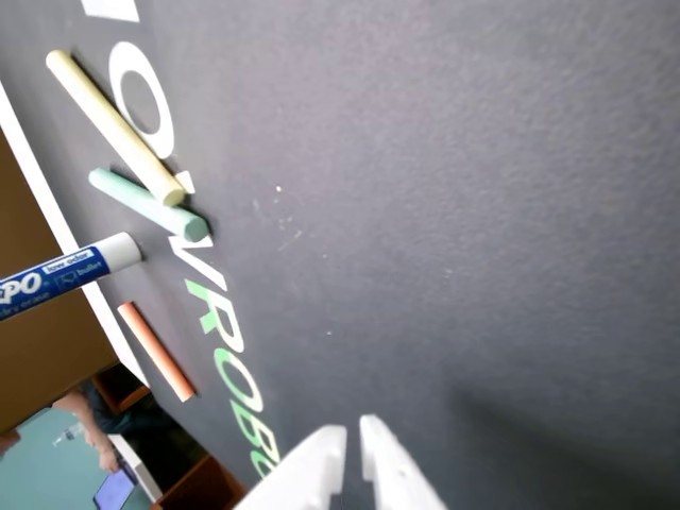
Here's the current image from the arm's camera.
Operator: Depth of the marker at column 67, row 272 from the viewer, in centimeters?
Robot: Somewhere near 18.1 cm.
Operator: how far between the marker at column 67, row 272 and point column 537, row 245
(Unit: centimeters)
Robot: Close to 20.3 cm.
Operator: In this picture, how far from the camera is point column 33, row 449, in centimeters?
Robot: 199.2 cm.
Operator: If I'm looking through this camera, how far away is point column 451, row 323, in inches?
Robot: Looks like 3.3 in.
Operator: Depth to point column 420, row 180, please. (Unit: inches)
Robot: 2.9 in from the camera.
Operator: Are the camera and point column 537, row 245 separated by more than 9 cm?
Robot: No
